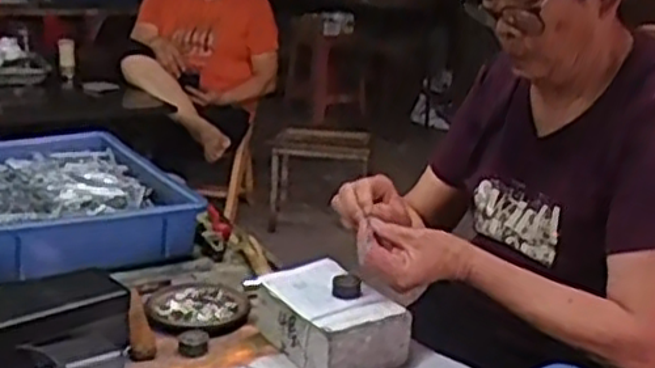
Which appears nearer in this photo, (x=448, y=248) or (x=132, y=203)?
(x=448, y=248)

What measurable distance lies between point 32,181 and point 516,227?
0.67 metres

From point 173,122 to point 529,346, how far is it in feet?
4.65

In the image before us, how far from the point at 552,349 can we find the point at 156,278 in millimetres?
467

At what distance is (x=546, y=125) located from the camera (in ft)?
3.26

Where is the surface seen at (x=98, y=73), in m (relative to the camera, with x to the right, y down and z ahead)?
(-0.559, -0.270, 2.152)

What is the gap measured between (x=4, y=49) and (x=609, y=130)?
1.75 m

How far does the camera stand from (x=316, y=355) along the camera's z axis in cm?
79.8

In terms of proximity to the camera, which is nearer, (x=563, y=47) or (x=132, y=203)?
(x=563, y=47)

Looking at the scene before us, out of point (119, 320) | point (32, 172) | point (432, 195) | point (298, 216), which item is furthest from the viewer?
point (298, 216)

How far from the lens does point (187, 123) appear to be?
2118mm

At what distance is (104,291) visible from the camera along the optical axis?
32.43 inches

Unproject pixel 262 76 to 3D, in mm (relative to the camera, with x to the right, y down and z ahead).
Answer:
(-177, -296, 2380)

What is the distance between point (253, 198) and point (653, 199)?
1903 millimetres

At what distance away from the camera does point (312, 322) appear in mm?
810

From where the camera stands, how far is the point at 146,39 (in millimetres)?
2360

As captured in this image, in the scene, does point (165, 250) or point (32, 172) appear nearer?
point (165, 250)

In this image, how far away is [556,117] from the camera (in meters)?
0.97

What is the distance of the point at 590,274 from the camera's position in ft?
3.02

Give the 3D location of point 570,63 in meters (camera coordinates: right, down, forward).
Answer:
(0.260, -0.129, 0.900)

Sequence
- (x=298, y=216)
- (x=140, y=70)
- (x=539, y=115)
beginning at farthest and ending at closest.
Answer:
(x=298, y=216)
(x=140, y=70)
(x=539, y=115)

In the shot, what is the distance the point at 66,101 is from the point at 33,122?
0.317 feet

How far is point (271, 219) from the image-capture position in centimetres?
270.4
